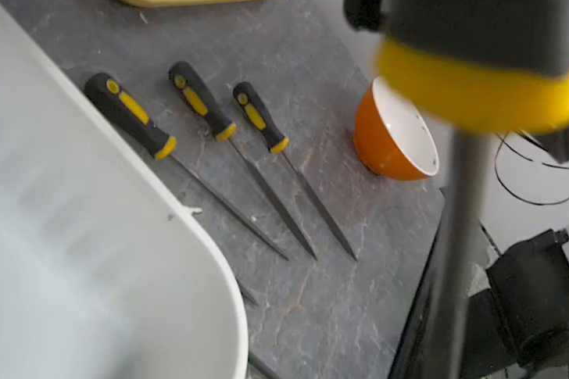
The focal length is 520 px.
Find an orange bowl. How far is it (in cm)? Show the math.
Pixel: (379, 138)
Opposite edges: (367, 90), (412, 179)
Size in the image = √((412 - 367)² + (179 - 90)²) = 100 px
Real size ≈ 9.9 cm
Distance = focal length · real size / size in the image = 520 · 9.9 / 100 = 51.5 cm
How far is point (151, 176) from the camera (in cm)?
24.5
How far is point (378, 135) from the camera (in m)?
0.538
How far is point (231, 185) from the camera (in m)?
0.380
